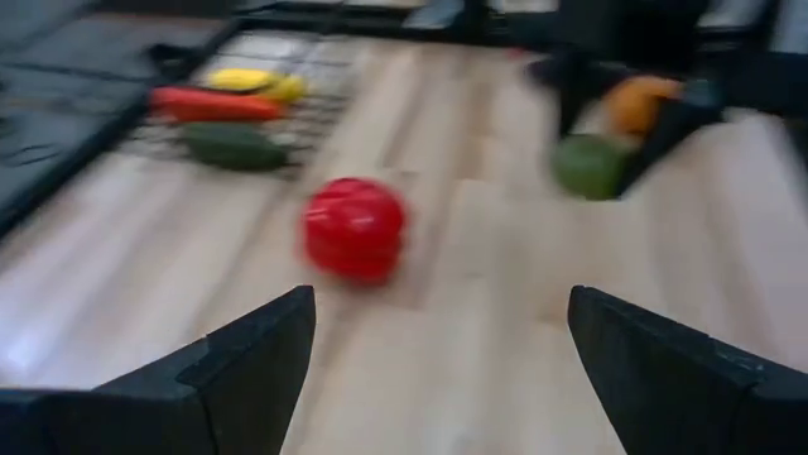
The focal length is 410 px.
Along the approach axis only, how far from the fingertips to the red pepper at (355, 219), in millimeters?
186 millimeters from the fingertips.
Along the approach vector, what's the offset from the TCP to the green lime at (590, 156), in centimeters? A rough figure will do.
Still 17 centimeters.
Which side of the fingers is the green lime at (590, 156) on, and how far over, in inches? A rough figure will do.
4 inches right to line up with the green lime at (590, 156).
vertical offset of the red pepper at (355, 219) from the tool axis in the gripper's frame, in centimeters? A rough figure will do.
For the arm to point straight at the red pepper at (355, 219), its up/down shift in the gripper frame is 4 centimeters down.
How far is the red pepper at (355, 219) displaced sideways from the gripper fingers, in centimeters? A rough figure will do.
5 centimeters left, approximately.
